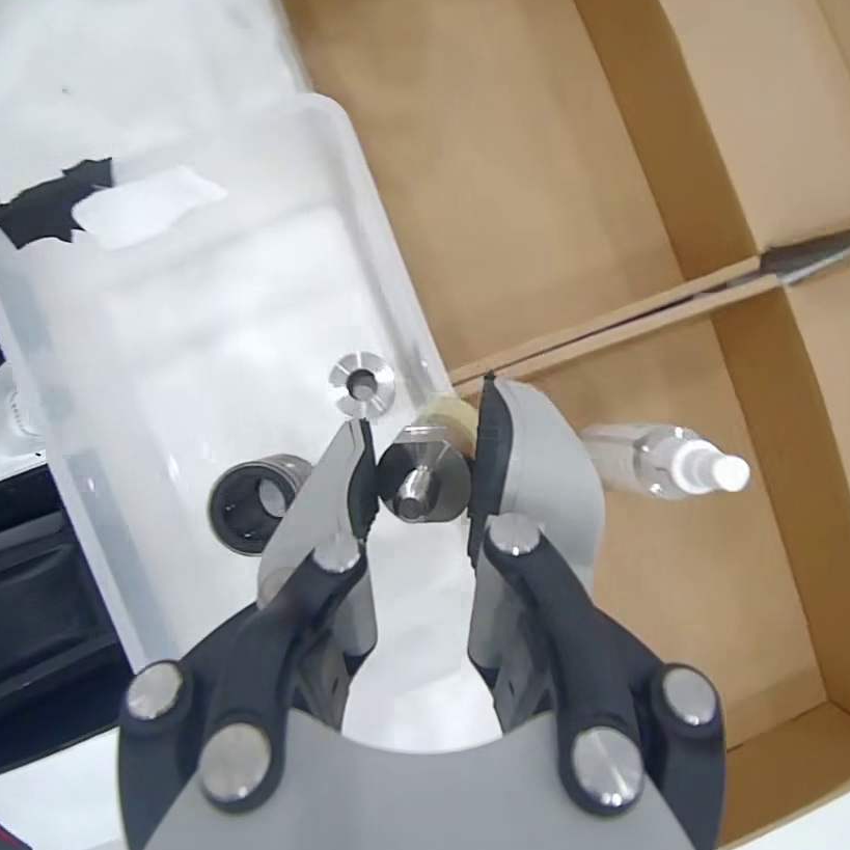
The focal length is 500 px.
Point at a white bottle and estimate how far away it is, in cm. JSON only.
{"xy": [648, 459], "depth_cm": 24.7}
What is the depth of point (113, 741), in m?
0.536
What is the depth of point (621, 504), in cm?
34.5
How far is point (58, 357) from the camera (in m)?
0.324
